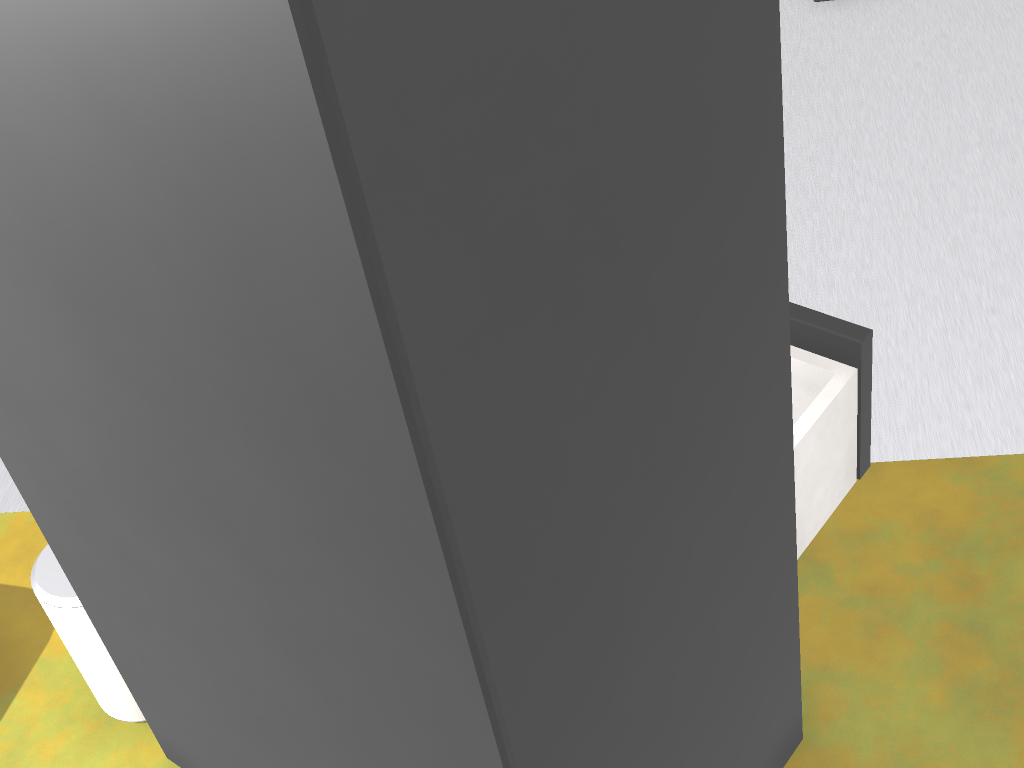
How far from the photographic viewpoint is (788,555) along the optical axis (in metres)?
0.72

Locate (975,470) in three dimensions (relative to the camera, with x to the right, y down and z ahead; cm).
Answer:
(30.3, 5.7, 96.2)

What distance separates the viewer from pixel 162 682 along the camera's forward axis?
790mm

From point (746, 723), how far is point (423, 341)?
0.41 m

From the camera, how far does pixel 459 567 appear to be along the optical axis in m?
0.48

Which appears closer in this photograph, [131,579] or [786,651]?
[131,579]

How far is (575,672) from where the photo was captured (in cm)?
57.2

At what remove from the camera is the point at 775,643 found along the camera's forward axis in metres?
0.74

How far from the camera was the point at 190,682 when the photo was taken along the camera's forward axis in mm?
755

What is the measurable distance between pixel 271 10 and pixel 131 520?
1.166 feet

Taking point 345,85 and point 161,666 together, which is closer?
point 345,85

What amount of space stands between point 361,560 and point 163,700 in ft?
1.12

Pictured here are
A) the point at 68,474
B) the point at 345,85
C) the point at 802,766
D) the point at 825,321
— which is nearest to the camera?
the point at 345,85

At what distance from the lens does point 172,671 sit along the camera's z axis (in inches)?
30.07

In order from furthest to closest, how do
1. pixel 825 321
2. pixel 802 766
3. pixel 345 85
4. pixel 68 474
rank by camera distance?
pixel 802 766 > pixel 825 321 > pixel 68 474 > pixel 345 85

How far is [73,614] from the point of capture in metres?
0.84

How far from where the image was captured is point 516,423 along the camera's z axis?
476 mm

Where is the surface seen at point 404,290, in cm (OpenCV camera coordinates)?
(-3.0, -2.6, 40.6)

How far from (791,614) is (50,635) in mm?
508

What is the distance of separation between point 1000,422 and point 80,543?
1558 mm

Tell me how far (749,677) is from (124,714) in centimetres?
40.2

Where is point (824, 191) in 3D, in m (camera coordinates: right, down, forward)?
(0.520, -0.320, 2.446)

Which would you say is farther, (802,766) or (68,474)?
(802,766)
